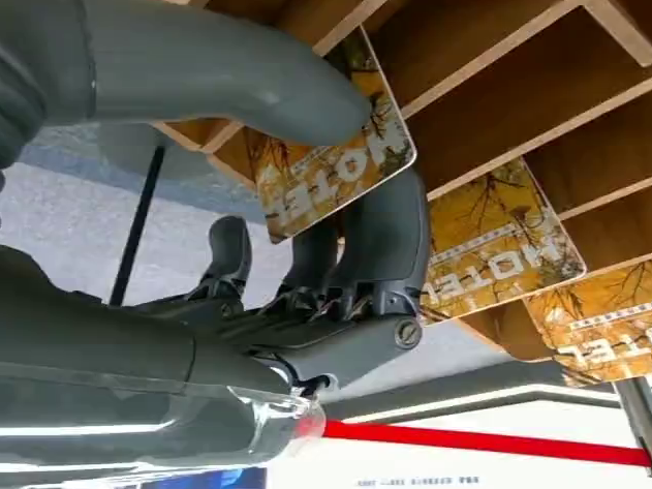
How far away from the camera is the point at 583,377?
0.164 meters

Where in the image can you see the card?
(333, 166)

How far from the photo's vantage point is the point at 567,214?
0.138 meters

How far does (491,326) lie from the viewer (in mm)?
187

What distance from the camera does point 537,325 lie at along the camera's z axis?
0.173 m
